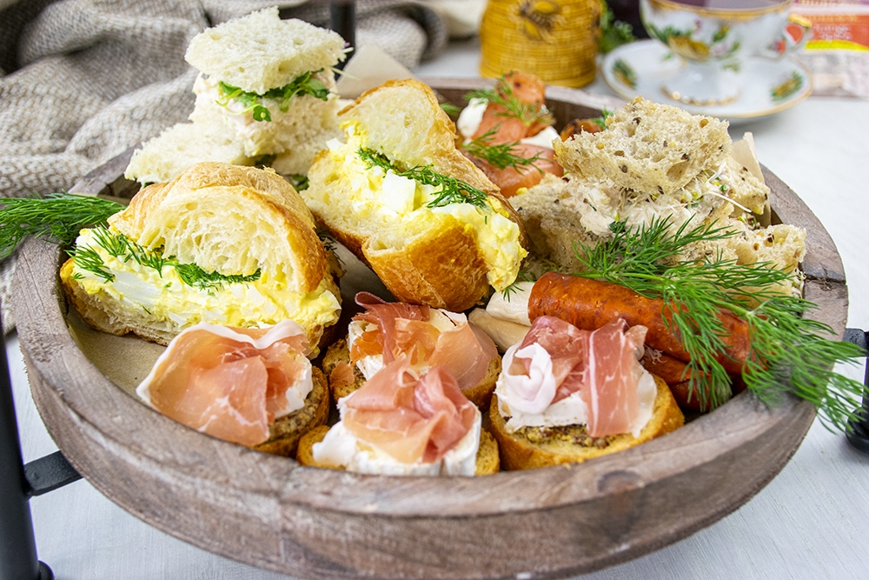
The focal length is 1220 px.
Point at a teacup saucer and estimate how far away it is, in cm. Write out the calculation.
Location: (664, 64)
Edges: (601, 66), (808, 94)
Size in the image = sqrt((808 - 601)^2 + (94 - 66)^2) = 209 px
Real size: about 12.5 cm
Depth = focal length * real size / size in the image = 1220 * 12.5 / 209 = 73.0 cm
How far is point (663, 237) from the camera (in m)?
0.426
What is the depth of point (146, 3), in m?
0.676
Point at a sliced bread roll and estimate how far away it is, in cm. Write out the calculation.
Location: (204, 259)
Edges: (61, 270), (321, 249)
Size in the image = sqrt((321 - 61)^2 + (270 - 249)^2) = 261 px
Real size: about 9.2 cm
Depth = focal length * real size / size in the image = 1220 * 9.2 / 261 = 43.0 cm
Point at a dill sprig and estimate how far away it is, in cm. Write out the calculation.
Location: (149, 260)
Edges: (76, 246), (257, 279)
Size in the image = sqrt((257 - 76)^2 + (279 - 246)^2) = 184 px
Real size: about 6.5 cm
Depth = focal length * real size / size in the image = 1220 * 6.5 / 184 = 43.1 cm
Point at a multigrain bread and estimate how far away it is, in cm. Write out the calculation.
Location: (644, 198)
Edges: (516, 196), (803, 230)
Size in the image = sqrt((803 - 516)^2 + (230 - 196)^2) = 289 px
Real size: about 10.3 cm
Depth = focal length * real size / size in the image = 1220 * 10.3 / 289 = 43.5 cm
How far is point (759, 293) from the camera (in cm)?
40.5
